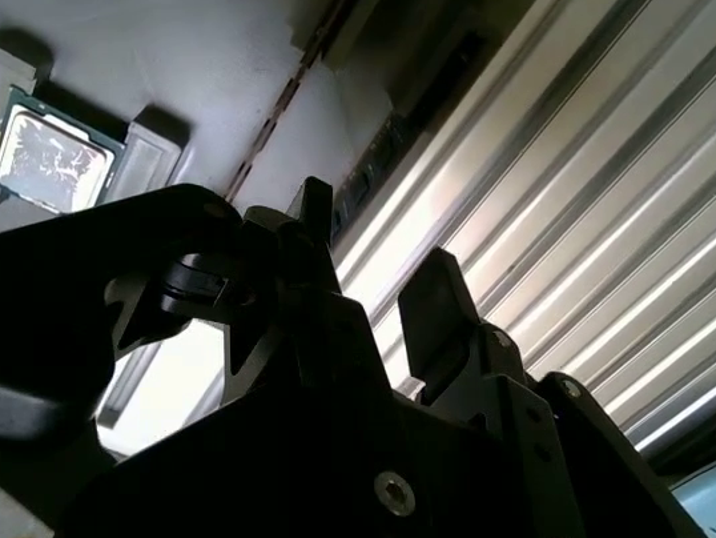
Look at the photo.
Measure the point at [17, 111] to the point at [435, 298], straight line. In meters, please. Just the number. 0.141
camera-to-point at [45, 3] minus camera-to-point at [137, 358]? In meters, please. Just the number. -0.089
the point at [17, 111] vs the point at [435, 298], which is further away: point at [17, 111]
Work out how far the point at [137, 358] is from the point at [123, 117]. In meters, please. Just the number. 0.117
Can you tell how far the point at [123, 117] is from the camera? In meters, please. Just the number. 0.174
